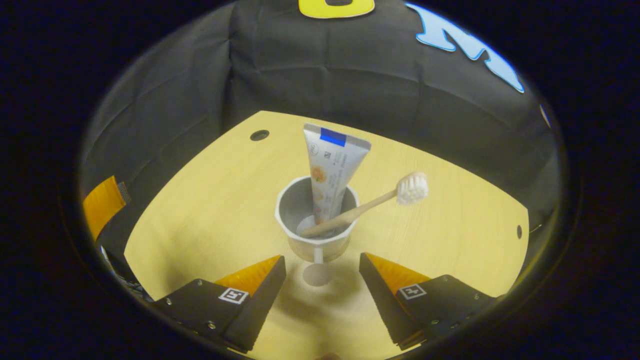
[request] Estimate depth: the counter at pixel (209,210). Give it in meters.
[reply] 0.249m.
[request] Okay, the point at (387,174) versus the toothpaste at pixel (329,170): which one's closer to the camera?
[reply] The toothpaste at pixel (329,170).
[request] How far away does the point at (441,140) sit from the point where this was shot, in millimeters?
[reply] 402mm.
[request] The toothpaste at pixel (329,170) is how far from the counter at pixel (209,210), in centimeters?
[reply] 26.6cm.
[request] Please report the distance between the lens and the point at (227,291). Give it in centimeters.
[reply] 6.3cm.
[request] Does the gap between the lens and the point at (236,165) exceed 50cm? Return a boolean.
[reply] False
